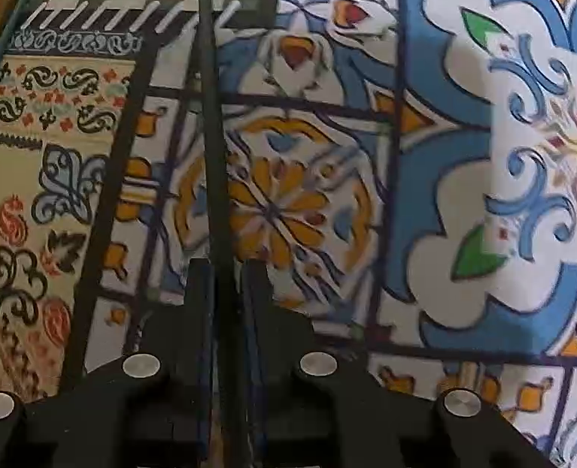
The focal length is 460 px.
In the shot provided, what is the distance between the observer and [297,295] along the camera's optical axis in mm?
130

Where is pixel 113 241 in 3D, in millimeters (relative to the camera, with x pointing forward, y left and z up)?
(135, 53, -3)

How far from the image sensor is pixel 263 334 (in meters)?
0.093

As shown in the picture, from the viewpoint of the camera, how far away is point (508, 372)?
12.4 cm

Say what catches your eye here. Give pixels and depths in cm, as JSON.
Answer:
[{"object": "thin dark chopstick", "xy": [214, 116], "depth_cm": 13.7}]

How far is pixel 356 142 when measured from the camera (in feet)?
0.443

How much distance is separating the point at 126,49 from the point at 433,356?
14.0cm

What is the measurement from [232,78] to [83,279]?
0.258ft

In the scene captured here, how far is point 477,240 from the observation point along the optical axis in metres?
0.130

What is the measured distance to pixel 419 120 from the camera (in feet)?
0.441

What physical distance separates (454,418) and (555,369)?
74 mm

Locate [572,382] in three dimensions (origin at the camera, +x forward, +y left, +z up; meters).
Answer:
(0.122, -0.090, -0.050)

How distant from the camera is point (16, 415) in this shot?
63mm

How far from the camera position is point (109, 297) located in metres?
0.133

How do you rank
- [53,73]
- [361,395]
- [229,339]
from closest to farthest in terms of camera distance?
[361,395] → [229,339] → [53,73]

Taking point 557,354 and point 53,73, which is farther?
point 53,73

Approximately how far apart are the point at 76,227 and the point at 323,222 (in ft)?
0.251

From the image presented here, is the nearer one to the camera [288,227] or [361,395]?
[361,395]
